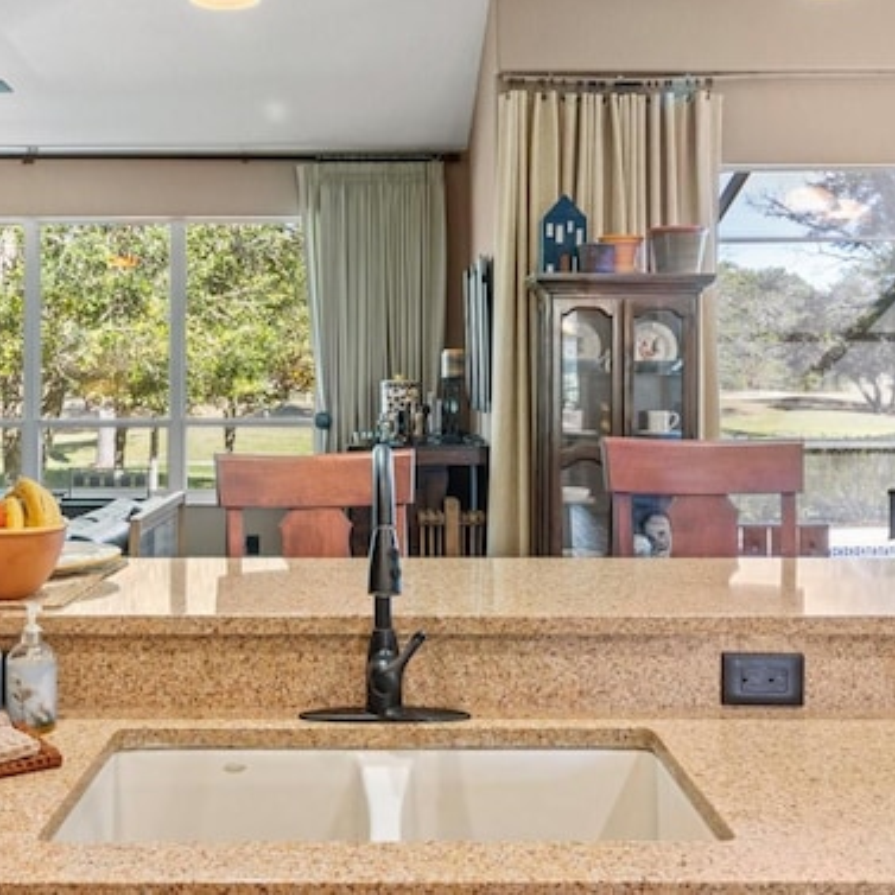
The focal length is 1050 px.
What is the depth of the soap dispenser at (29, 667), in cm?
125.9
